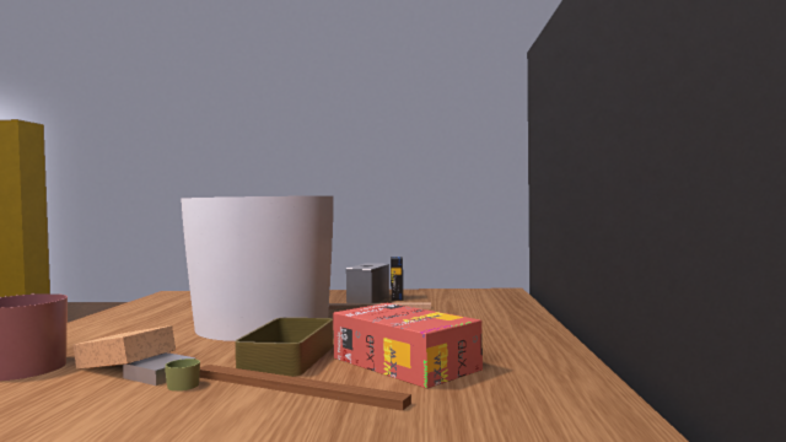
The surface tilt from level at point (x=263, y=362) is 90°.
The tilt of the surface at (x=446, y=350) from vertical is 0°.
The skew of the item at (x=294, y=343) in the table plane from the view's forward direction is 10°.
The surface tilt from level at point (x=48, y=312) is 88°.
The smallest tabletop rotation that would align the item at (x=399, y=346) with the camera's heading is 42°.
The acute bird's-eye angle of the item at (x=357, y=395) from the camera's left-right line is 26°.
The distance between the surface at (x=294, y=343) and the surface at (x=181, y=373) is 4.3 inches.
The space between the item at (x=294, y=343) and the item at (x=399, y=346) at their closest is 0.6 inches.
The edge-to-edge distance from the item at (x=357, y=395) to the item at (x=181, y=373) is 0.4 inches.
